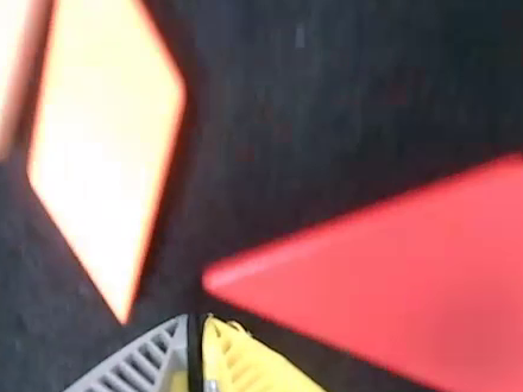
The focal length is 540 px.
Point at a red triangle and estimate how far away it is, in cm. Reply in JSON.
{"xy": [429, 283], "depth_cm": 11.9}
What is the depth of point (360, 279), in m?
0.118
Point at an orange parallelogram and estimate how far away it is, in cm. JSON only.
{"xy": [112, 93], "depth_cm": 10.4}
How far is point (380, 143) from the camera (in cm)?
11.3
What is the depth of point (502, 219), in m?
0.114
